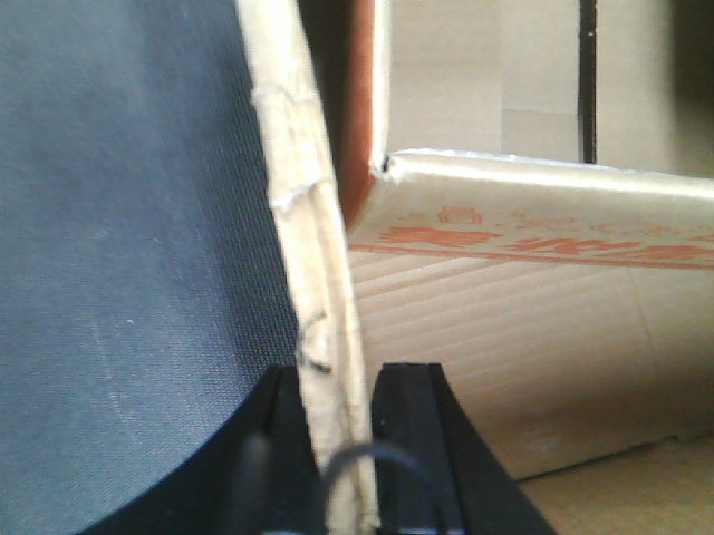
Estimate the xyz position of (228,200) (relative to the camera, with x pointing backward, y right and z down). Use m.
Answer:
(-0.277, -0.058, -0.021)

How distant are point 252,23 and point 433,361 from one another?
21.7 centimetres

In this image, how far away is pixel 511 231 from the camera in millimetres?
174

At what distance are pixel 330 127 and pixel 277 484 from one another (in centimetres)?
12.5

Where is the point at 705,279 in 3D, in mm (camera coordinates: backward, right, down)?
(-295, 193, 20)

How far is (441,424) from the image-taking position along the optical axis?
8.6 cm

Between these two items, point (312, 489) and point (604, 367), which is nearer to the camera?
point (312, 489)

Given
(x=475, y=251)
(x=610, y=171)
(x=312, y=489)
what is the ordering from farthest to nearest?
(x=475, y=251), (x=610, y=171), (x=312, y=489)

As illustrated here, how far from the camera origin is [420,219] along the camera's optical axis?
0.509 ft

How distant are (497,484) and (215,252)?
0.725 feet

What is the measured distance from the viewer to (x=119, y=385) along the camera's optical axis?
26.8 centimetres

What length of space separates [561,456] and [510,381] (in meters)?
0.045

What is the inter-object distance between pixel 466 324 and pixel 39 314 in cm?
20.8

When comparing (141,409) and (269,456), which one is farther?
(141,409)

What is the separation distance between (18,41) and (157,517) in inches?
11.13

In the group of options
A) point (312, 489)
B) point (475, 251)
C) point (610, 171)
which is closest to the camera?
point (312, 489)

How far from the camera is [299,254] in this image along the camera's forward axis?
0.087m

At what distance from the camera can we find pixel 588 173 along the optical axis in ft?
0.445

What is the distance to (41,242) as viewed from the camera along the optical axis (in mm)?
270

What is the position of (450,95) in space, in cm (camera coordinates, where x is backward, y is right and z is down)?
(-27.6, 5.3, -7.3)

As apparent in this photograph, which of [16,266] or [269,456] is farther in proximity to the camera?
[16,266]

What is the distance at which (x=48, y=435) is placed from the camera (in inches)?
10.24

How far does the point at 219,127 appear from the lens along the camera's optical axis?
11.05 inches
